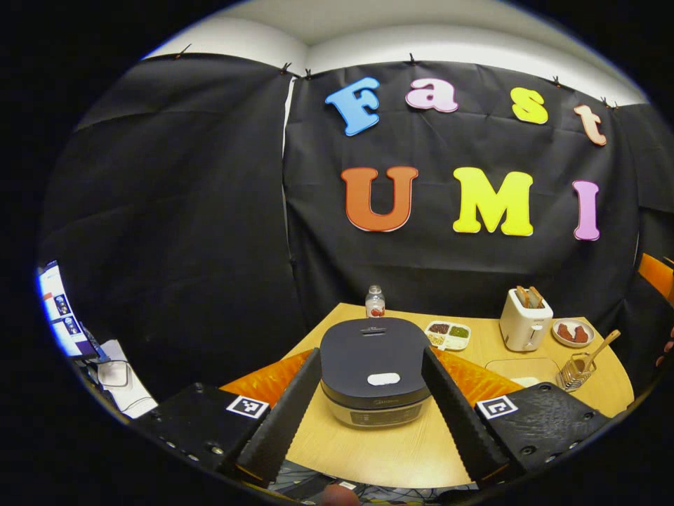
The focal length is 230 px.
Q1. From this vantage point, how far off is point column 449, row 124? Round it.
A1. Point column 449, row 124 sits about 27 inches away.

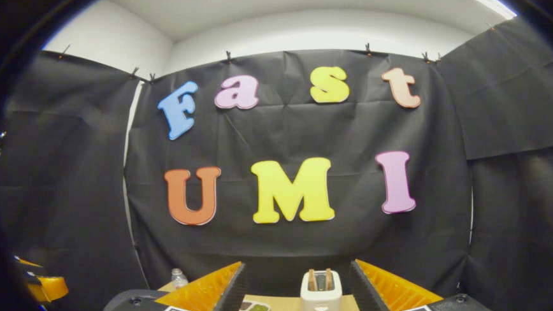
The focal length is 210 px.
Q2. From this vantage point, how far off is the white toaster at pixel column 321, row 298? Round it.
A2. The white toaster at pixel column 321, row 298 sits about 17 inches away.

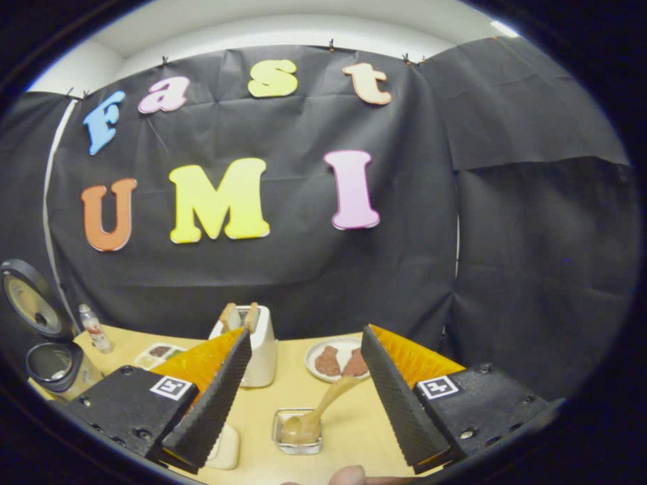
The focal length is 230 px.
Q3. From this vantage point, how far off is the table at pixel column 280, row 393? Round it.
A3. The table at pixel column 280, row 393 sits about 16 inches away.

